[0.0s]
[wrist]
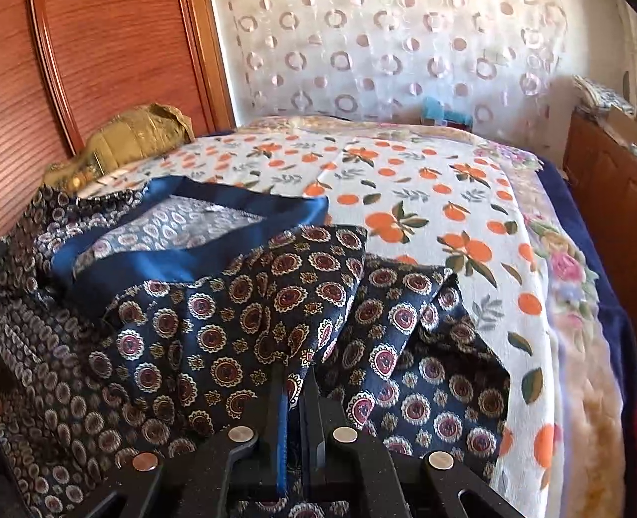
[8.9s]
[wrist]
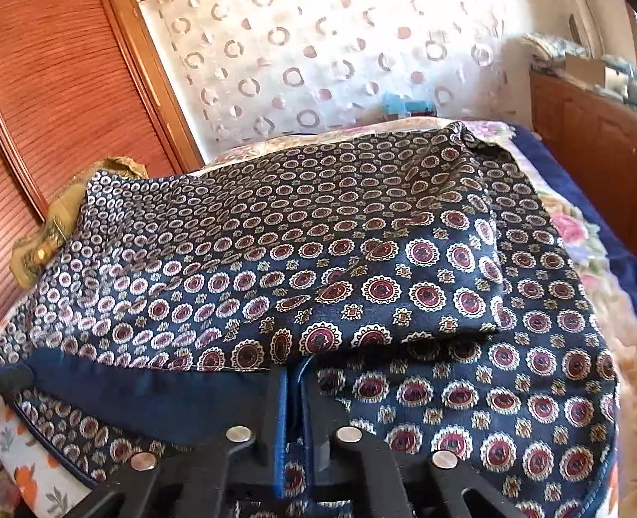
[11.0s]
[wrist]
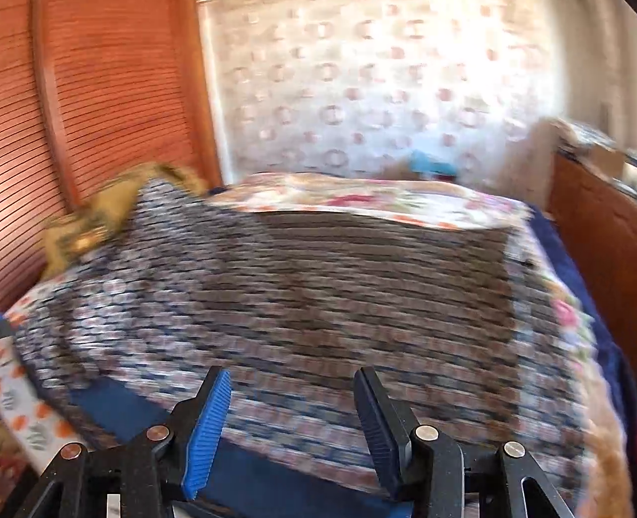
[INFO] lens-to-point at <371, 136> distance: 1987 millimeters
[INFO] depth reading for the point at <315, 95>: 1937 millimeters
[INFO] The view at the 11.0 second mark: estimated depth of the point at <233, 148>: 2284 millimeters
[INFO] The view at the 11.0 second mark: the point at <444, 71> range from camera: 1628 millimeters
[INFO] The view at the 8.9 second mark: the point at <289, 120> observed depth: 2024 millimeters
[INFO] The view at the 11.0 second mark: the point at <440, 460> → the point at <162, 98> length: 1385 millimeters
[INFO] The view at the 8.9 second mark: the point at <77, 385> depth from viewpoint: 152 millimeters
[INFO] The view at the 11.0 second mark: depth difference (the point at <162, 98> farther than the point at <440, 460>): 989 millimeters
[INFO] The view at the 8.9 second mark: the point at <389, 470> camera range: 57 millimeters
